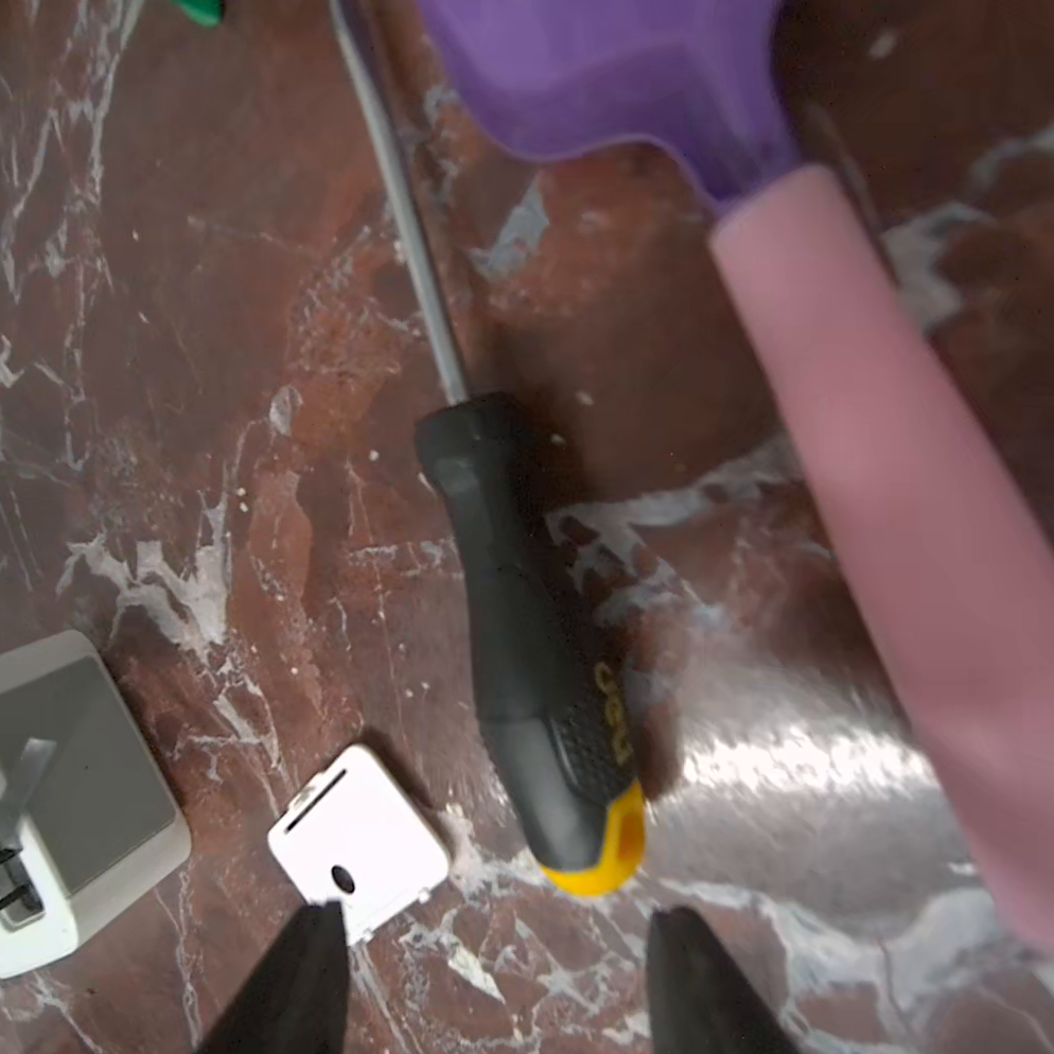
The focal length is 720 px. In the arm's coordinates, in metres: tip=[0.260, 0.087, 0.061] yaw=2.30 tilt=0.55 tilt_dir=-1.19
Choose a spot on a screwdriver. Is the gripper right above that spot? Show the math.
Screwdriver: at (546, 683)
Spot straight below the gripper: (595, 789)
Gap right in the picture ≈ -0.010 m
Gap up in the picture ≈ 0.017 m
Picture right, in the arm's axes = (cos(yaw), sin(yaw)) = (cos(2.30), sin(2.30)) = (-0.666, 0.746)
Picture up, in the arm's axes = (-sin(yaw), cos(yaw)) = (-0.746, -0.666)
Move = gap right × picture right + gap up × picture up = -0.010 × (-0.666, 0.746) + 0.017 × (-0.746, -0.666) = (-0.006, -0.019) m
New position = tip + move = (0.260, 0.087) + (-0.006, -0.019) = (0.254, 0.068) m
Length of the move = √((-0.006)² + (-0.019)²) = 0.01992 m
Lined up (within 0.02 m)? 0.01992 < 0.02, so yes
